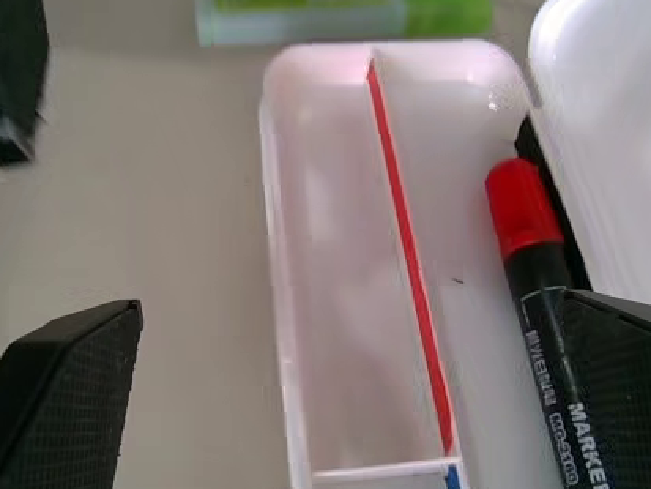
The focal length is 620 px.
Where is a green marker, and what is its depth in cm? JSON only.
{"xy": [344, 7], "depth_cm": 23.2}
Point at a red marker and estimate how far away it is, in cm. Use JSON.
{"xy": [565, 404], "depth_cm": 15.7}
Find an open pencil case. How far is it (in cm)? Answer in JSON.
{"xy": [352, 357], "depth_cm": 18.0}
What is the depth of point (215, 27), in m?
0.230
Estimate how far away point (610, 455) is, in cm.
8.6
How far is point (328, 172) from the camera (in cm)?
20.3
